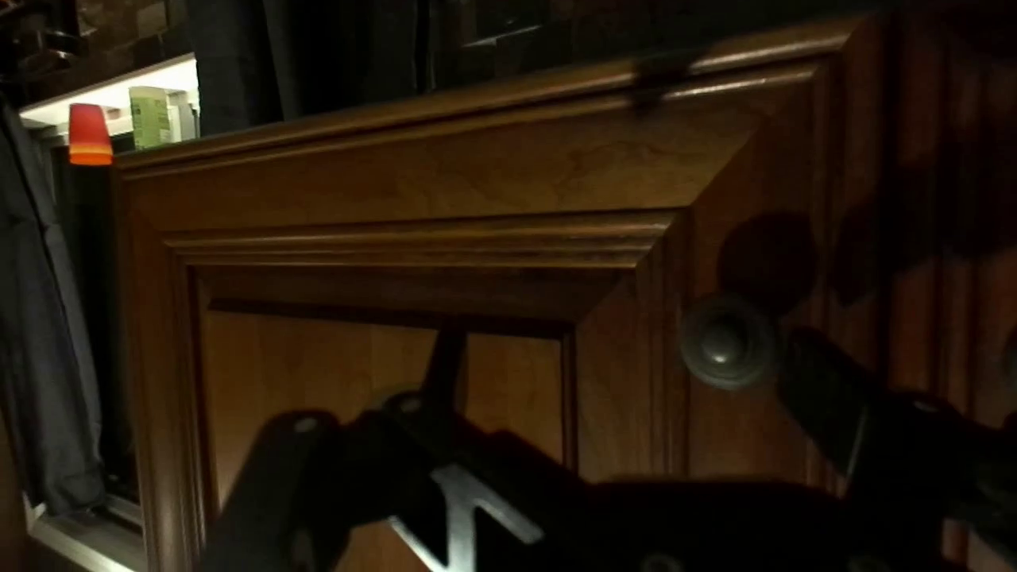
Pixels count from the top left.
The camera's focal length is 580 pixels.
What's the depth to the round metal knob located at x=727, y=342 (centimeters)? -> 16.4 cm
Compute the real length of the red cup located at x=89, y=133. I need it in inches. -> 5.1 in
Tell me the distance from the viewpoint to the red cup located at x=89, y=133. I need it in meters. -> 1.235 m
